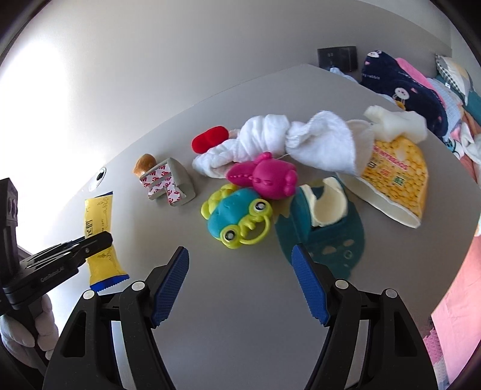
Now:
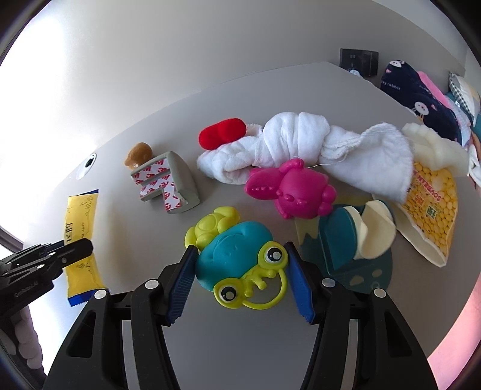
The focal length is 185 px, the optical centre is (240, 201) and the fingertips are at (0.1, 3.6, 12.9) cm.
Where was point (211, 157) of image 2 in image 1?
[202, 158]
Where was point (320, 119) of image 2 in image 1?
[281, 118]
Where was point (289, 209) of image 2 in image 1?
[260, 190]
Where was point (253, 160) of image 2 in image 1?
[232, 156]
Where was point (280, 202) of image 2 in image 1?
[254, 187]
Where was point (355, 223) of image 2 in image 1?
[307, 195]
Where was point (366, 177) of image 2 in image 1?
[324, 158]
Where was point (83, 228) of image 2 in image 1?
[102, 223]
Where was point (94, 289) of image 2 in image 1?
[114, 276]
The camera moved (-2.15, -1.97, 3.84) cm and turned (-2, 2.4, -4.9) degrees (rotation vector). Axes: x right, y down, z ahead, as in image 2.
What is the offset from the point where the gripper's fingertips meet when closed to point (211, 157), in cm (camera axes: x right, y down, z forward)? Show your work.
Match in image 1: (202, 158)
Lens distortion: too large to triangulate
Estimated depth ≈ 16.1 cm
Right of the camera = (x - centre x) · depth / focal length = (211 - 240) · 16.1 / 185 = -2.5 cm
Down from the camera = (y - centre y) · depth / focal length = (157 - 201) · 16.1 / 185 = -3.8 cm
Offset = (right, down, depth) - fingertips = (-2.5, -3.8, 16.1) - (0.1, 3.6, 12.9) = (-2.6, -7.4, 3.2) cm
If I closed now, would that point be between the fingertips? no
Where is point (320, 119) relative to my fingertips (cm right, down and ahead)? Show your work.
Match in image 1: (281, 118)
Lens distortion: too large to triangulate
Estimated depth ≈ 12.3 cm
Right of the camera ≈ 6.2 cm
Down from the camera ≈ -6.3 cm
Offset = (right, down, depth) - fingertips = (6.2, -6.3, 12.3) - (0.1, 3.6, 12.9) = (6.1, -9.9, -0.6) cm
If I closed now, would that point be between the fingertips? no
